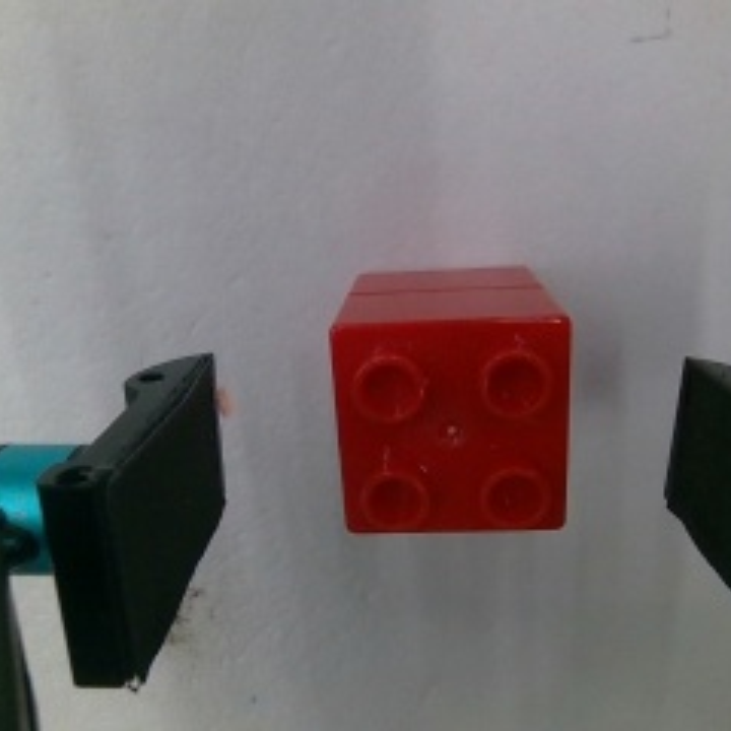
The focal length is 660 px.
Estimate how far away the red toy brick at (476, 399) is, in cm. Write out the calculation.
Real size ≈ 2.9 cm
Edges: (335, 406), (567, 396)
Apparent size = √((567 − 335)² + (406 − 396)²) = 232 px
Depth = focal length × real size / apparent size = 660 × 2.9 / 232 = 8.2 cm
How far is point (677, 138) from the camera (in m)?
0.113
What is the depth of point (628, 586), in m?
0.139
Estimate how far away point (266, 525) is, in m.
0.141
